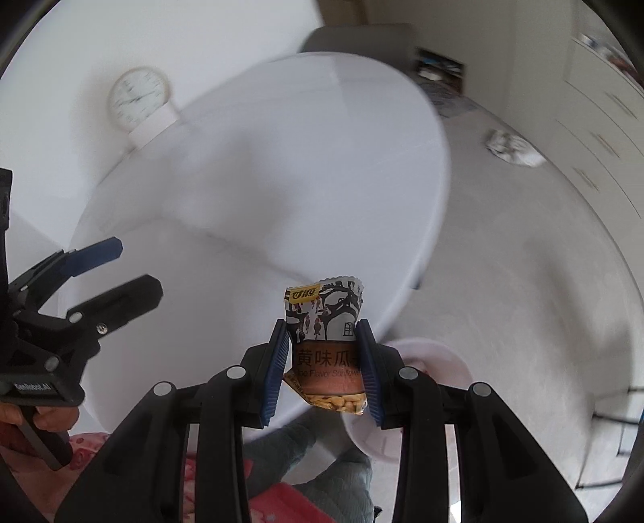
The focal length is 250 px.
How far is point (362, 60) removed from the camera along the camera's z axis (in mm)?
526

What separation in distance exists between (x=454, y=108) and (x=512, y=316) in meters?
1.539

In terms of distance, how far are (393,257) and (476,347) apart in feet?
2.744

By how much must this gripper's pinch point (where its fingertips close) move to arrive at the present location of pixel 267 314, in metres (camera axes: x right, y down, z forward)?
(-0.063, 0.021, 0.149)

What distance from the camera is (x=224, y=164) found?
1.418ft

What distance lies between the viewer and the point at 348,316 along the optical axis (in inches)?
4.58

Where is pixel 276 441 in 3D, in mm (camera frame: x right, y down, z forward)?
(-128, 505, 571)

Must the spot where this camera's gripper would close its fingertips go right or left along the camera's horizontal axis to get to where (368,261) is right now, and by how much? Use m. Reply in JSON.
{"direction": "right", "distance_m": 0.051}

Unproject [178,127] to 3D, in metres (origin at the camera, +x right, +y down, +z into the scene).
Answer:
(-0.475, -0.457, 0.633)

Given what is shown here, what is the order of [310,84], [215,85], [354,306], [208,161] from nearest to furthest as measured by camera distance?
[354,306]
[208,161]
[310,84]
[215,85]

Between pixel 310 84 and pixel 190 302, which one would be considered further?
pixel 310 84

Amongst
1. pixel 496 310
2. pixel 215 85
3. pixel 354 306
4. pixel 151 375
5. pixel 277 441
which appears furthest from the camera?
pixel 496 310

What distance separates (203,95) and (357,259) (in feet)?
3.026

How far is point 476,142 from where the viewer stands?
122.6 centimetres

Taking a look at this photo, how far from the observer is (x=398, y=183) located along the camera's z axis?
0.309m

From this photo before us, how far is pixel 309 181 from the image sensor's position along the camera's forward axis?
349 mm

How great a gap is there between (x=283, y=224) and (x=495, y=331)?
3.164 ft

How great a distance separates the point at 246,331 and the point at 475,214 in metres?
1.189

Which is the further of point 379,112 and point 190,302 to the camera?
point 379,112

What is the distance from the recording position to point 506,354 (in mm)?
757

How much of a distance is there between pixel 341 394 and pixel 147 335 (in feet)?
1.172

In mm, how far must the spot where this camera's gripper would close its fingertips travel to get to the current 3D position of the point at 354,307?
24

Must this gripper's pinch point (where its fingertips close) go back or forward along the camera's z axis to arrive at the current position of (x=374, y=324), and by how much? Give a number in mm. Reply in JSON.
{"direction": "forward", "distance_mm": 115}

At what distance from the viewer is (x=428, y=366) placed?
524 millimetres

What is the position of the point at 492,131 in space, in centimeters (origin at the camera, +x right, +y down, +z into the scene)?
(119.0, -92.3, 123.4)

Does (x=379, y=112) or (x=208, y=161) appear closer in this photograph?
(x=379, y=112)

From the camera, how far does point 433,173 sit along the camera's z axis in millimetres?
303
